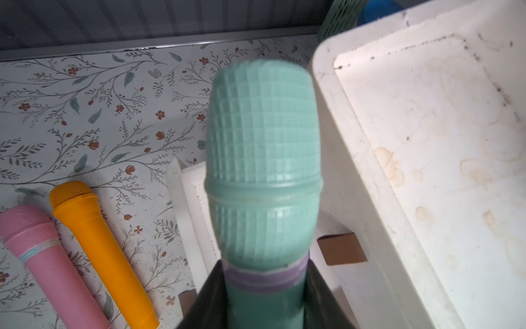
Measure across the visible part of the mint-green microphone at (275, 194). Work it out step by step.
Real size: about 4.0 cm
Edge pixels: (208, 194), (319, 194)
Apparent size = 319 - 208 = 111 px
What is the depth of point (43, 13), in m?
0.325
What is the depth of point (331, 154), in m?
0.131
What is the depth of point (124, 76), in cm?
35.8
